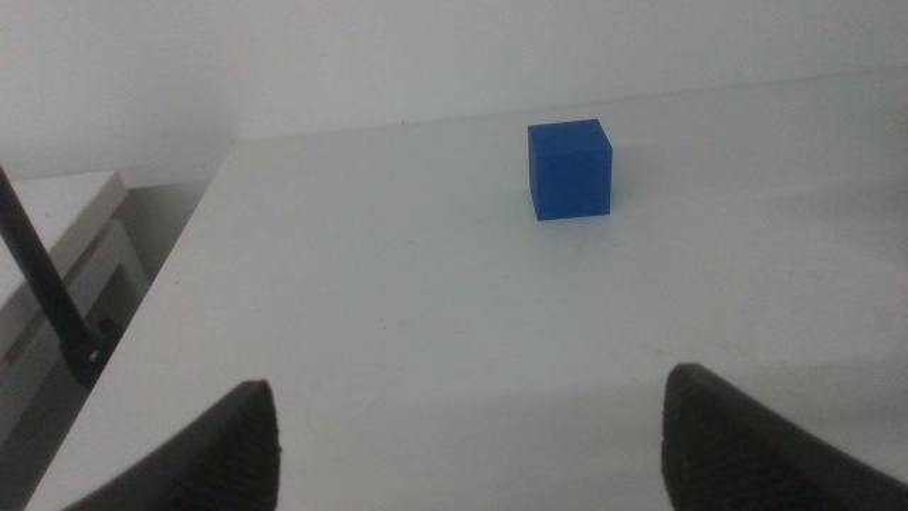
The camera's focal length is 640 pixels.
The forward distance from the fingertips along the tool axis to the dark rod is 31.9 cm.
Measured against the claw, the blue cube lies right.
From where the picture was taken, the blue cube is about 42.6 cm away.
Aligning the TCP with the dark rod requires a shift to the left.
